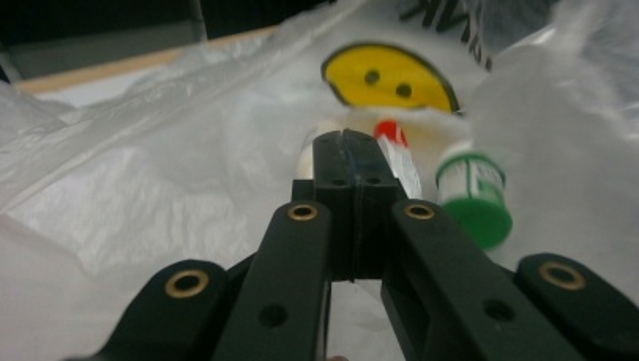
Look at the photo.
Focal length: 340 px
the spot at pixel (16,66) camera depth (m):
1.24
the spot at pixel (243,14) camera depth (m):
1.69
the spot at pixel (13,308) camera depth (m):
0.16
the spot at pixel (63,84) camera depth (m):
0.37
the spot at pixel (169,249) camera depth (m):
0.19
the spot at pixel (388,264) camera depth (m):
0.09
